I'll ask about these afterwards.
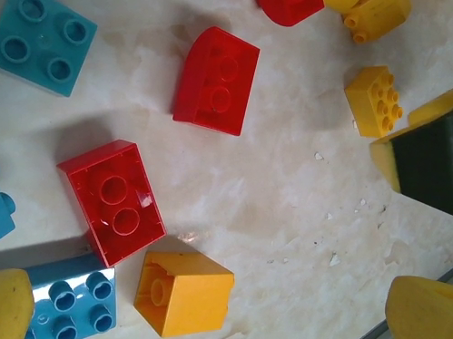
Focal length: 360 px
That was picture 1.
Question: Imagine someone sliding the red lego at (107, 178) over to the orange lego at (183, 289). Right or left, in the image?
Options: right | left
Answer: right

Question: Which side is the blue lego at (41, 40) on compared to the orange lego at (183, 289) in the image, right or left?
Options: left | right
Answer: left

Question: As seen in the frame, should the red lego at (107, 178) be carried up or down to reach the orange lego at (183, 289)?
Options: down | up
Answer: down

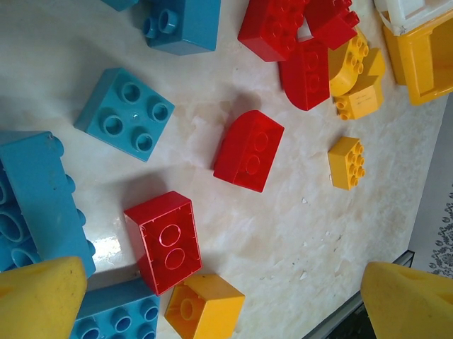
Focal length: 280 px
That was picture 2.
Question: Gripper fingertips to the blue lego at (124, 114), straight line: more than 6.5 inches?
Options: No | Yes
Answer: No

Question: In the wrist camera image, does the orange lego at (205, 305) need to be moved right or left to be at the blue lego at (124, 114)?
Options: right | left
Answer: left

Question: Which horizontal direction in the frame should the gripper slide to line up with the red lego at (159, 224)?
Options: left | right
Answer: left

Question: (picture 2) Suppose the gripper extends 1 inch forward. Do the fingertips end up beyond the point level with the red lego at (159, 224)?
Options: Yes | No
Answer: No

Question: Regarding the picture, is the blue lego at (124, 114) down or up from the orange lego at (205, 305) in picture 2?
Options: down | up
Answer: up

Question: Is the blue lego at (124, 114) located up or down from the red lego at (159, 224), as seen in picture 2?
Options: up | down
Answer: up

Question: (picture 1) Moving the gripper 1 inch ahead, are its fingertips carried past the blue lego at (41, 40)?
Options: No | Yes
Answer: No

